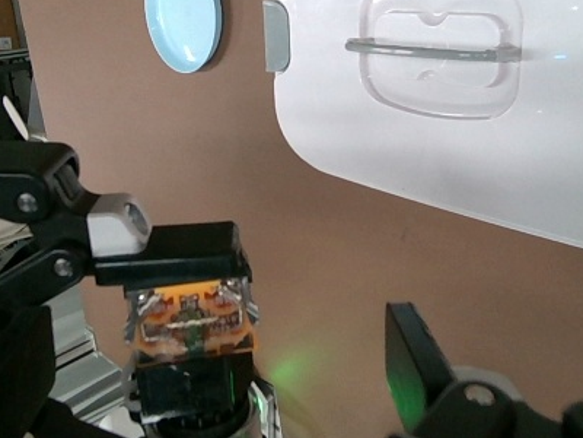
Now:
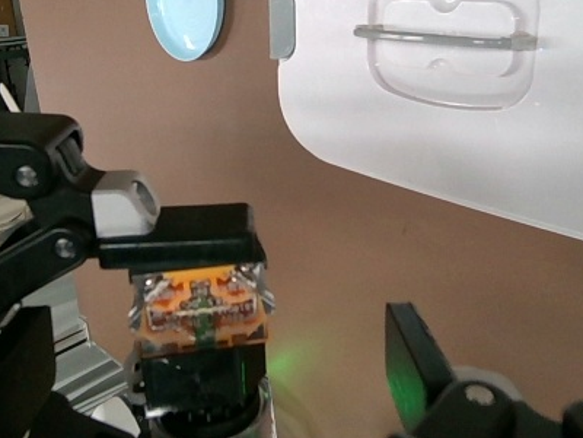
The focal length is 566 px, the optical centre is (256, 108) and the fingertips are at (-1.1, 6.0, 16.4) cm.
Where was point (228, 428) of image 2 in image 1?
[218, 432]
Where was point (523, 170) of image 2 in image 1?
[512, 177]
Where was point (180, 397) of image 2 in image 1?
[173, 404]
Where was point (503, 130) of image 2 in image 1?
[492, 139]
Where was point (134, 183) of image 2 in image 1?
[127, 205]
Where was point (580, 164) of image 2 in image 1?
[566, 171]
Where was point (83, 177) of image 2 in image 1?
[79, 201]
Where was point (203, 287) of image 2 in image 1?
[192, 301]
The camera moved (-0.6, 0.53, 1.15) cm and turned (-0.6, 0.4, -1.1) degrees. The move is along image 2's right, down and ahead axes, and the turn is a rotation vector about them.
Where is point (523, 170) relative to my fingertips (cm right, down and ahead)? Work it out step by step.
Match in image 1: (512, 177)
Lens distortion: small
Corrected for the turn = (512, 177) rotated by (0.6, -0.4, 1.1) degrees = (506, 176)
Disparity in x = 506 - 523 = -17 px
Pixels from centre = 506 - 256 = 250 px
Depth = (focal length × move right - pixels from centre × move ahead) / disparity = (566 × (-0.6) - 250 × 1.15) / (-17) = (-339.6 - 287.5) / (-17) = -627.1 / (-17) = 36.9 cm
Right of the camera = (x - centre x) × depth / focal length = (523 - 256) × 36.9 / 566 = 17.4 cm
Down from the camera = (y - centre y) × depth / focal length = (170 - 108) × 36.9 / 566 = 4.0 cm
From the fingertips = (right, down, depth) - fingertips = (17.4, 4.0, 36.9) - (-1.1, 6.0, 16.4) = (18.5, -2.0, 20.5) cm
Would the fingertips close on that exact spot? no
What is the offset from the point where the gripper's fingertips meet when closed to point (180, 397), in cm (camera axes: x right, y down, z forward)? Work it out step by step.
Match in image 1: (173, 404)
Lens distortion: small
Corrected for the turn = (173, 404) rotated by (0.6, -0.4, 1.1) degrees = (164, 395)
Disparity in x = 164 - 180 = -16 px
Pixels from centre = 164 - 256 = -92 px
Depth = (focal length × move right - pixels from centre × move ahead) / disparity = (566 × (-0.6) - (-92) × 1.15) / (-16) = (-339.6 - (-105.8)) / (-16) = -233.8 / (-16) = 14.6 cm
Right of the camera = (x - centre x) × depth / focal length = (180 - 256) × 14.6 / 566 = -2.0 cm
Down from the camera = (y - centre y) × depth / focal length = (397 - 108) × 14.6 / 566 = 7.5 cm
From the fingertips = (right, down, depth) - fingertips = (-2.0, 7.5, 14.6) - (-1.1, 6.0, 16.4) = (-0.9, 1.5, -1.8) cm
Would the fingertips close on that exact spot? maybe
